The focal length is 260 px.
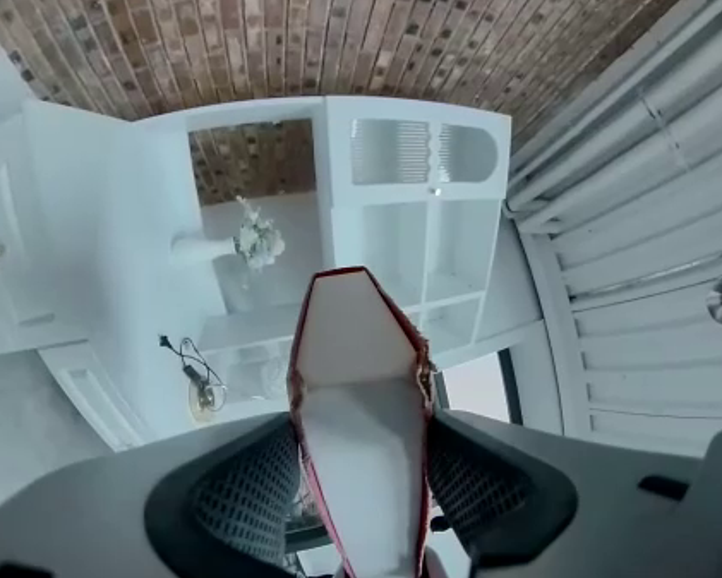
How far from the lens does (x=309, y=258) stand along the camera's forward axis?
142.6 cm

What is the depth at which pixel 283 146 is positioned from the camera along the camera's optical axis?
1079 millimetres

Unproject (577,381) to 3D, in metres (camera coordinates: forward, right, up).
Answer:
(1.492, 1.560, -0.672)

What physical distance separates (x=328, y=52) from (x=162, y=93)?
1.901 feet

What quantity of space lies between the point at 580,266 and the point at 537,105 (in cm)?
112.9

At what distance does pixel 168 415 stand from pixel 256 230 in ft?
1.97

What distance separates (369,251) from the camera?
1.12m

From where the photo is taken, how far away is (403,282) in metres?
1.13

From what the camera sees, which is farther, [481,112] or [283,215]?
[283,215]

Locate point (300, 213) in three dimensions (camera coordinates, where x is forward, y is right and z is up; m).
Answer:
(1.465, -0.351, 0.442)

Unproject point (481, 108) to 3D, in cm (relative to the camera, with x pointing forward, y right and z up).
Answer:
(101.9, 56.7, 85.6)

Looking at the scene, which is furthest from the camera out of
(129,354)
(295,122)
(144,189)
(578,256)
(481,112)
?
(578,256)

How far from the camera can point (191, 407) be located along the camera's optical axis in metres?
0.68

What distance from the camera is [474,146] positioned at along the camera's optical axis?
0.79 metres

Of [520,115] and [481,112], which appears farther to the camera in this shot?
[520,115]

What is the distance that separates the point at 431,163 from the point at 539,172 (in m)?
1.10

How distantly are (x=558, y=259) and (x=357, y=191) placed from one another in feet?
5.78

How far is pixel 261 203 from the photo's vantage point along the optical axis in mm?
1420

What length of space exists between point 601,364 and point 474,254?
1.42 metres

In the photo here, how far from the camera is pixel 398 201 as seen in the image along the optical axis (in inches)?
30.86

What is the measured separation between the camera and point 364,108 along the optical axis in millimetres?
642

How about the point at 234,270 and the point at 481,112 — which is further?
the point at 234,270

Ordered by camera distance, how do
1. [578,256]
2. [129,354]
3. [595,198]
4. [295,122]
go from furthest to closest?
[578,256], [595,198], [295,122], [129,354]
